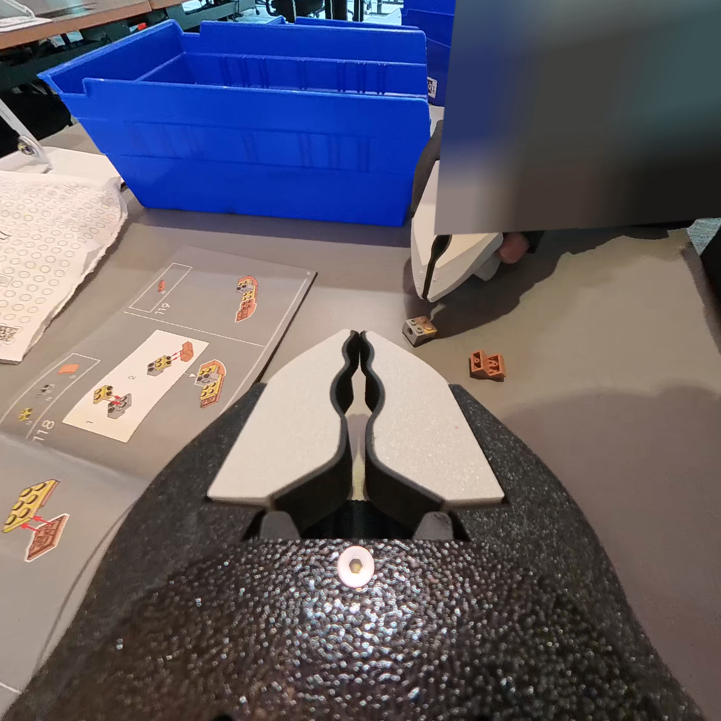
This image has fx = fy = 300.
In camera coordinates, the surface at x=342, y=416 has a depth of 8.4 cm.
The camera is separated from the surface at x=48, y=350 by 20.7 cm.
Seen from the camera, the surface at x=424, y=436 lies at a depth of 7.7 cm.
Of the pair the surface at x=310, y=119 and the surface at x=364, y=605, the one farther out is the surface at x=310, y=119.
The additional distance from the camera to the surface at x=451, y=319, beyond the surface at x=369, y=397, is 12.5 cm.
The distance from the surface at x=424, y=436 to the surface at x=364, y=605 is 3.9 cm.
